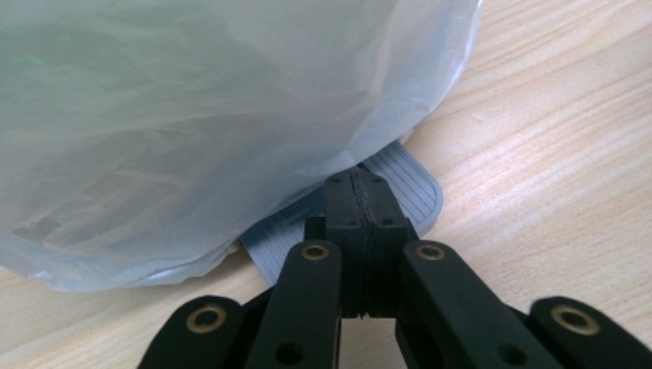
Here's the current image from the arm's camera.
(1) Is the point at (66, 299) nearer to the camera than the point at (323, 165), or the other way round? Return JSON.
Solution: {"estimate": "point at (323, 165)"}
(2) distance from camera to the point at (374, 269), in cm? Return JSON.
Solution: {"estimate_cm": 7.5}
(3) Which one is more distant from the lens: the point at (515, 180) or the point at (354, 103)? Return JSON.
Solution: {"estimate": "point at (515, 180)"}
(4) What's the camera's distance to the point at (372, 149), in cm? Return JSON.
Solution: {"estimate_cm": 9.2}
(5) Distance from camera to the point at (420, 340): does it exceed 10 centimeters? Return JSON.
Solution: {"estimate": false}
